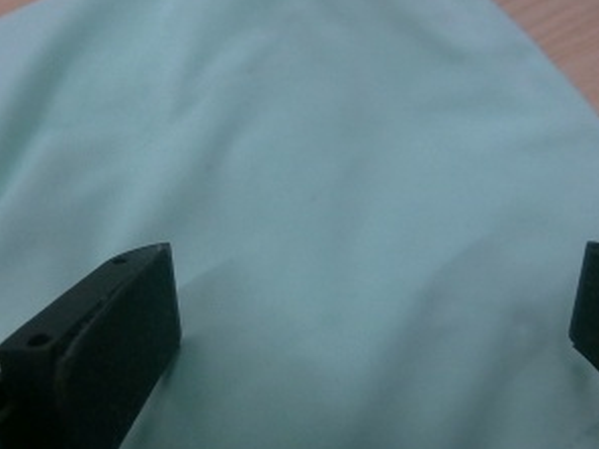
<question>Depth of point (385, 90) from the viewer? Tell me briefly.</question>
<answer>The camera is separated from point (385, 90) by 14.2 cm.</answer>
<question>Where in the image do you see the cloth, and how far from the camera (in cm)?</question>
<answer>(326, 193), 12.9 cm</answer>
